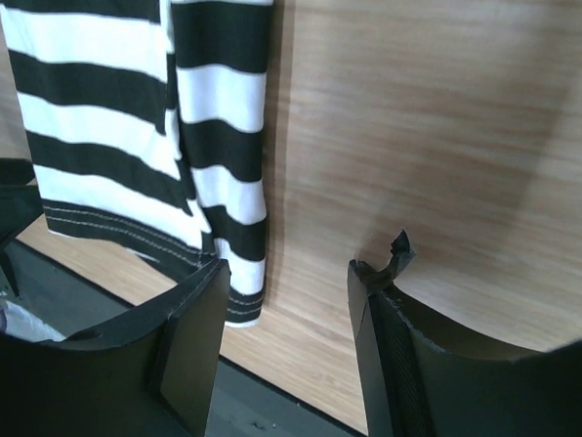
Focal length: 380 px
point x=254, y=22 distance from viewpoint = 11.5 cm
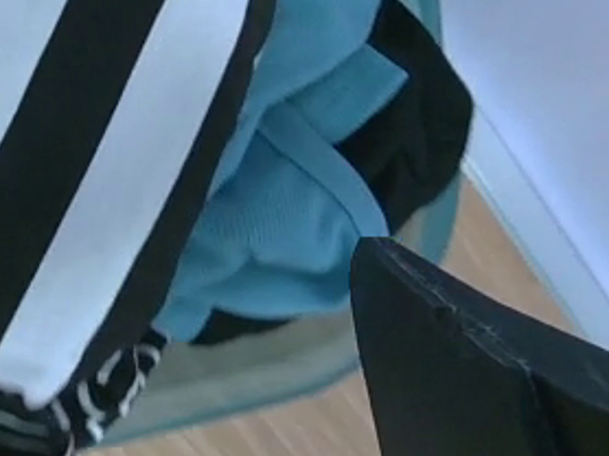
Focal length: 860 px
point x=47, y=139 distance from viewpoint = 18.3 cm
